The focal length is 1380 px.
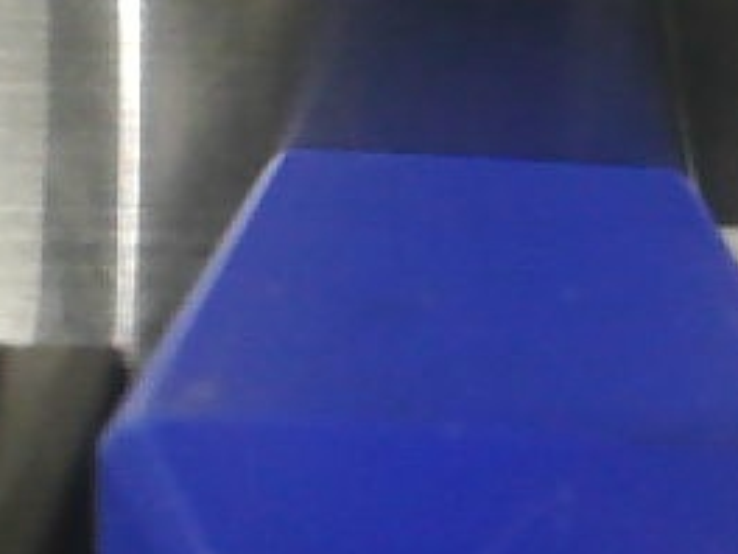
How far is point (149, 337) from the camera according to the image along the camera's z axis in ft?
0.513

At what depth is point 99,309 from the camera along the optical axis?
15.6cm

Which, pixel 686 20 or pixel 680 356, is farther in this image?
pixel 686 20

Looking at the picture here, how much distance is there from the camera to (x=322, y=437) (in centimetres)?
8.2

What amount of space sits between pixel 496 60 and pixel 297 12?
0.021m

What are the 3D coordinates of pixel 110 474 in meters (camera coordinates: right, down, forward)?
(-0.015, 0.011, 0.082)

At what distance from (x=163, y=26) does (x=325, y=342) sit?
0.061 meters

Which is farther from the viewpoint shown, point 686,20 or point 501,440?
point 686,20

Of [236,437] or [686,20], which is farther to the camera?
[686,20]

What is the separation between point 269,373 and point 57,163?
69 millimetres

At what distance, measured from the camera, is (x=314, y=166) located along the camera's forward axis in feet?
0.470

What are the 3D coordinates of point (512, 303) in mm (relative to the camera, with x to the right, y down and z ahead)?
(11, 2, 104)

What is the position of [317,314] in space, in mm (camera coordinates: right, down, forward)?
(-4, 3, 101)

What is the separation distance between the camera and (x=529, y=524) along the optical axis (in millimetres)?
78

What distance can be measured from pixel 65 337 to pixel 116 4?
0.038m

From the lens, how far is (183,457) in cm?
8.1

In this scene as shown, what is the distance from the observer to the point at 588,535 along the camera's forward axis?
0.077 metres

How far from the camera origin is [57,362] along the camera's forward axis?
10.8 cm

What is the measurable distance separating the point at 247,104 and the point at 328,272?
0.042 metres

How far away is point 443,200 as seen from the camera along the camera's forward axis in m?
0.132

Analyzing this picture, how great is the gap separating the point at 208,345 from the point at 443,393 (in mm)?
17
